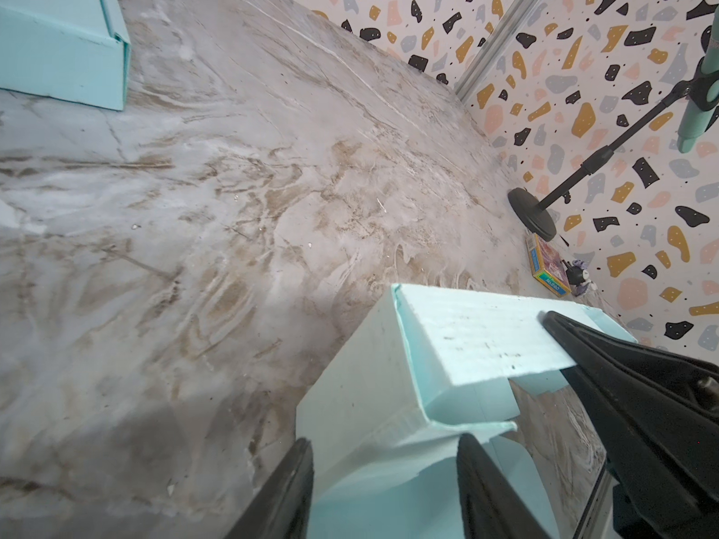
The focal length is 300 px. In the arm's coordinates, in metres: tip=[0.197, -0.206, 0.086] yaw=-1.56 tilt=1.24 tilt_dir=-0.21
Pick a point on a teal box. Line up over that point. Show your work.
Teal box: at (43, 47)
Where the gripper would land: (381, 459)
Error right in the picture ≈ -0.179 m
Error up in the picture ≈ 0.171 m
Picture right, in the arm's axes = (cos(yaw), sin(yaw)) = (cos(-1.56), sin(-1.56)) = (0.011, -1.000)
Picture up, in the arm's axes = (-sin(yaw), cos(yaw)) = (1.000, 0.011)
Move = error right × picture right + error up × picture up = -0.179 × (0.011, -1.000) + 0.171 × (1.000, 0.011) = (0.169, 0.181) m
Goal = tip + move = (0.197, -0.206) + (0.169, 0.181) = (0.366, -0.025) m
Distance to move = √(0.169² + 0.181²) = 0.248 m
Already lined up (within 0.02 m)? 0.248 ≥ 0.02, so no
